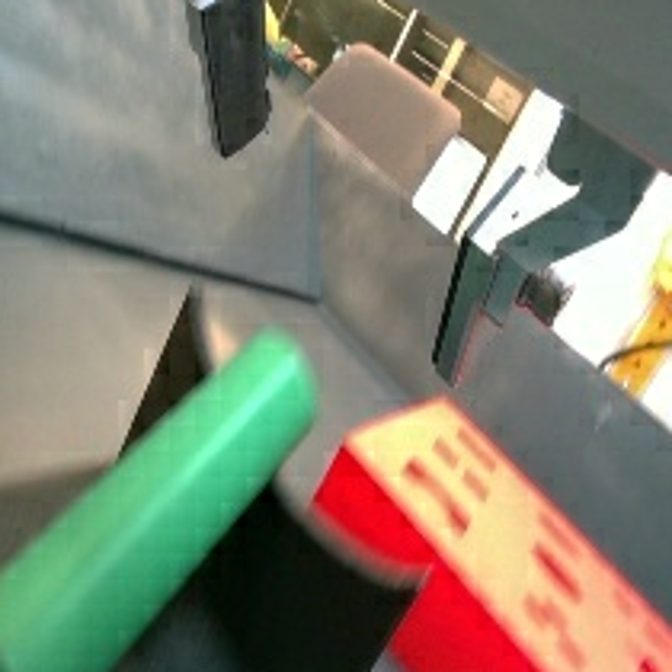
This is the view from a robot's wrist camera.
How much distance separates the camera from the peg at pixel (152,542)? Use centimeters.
The camera is 12.8 cm from the peg at pixel (152,542).

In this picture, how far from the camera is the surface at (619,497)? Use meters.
Its depth is about 0.506 m.

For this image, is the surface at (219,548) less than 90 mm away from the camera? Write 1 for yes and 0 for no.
0

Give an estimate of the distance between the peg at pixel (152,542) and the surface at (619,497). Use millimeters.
Around 508 mm.

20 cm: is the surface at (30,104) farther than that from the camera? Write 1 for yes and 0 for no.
1

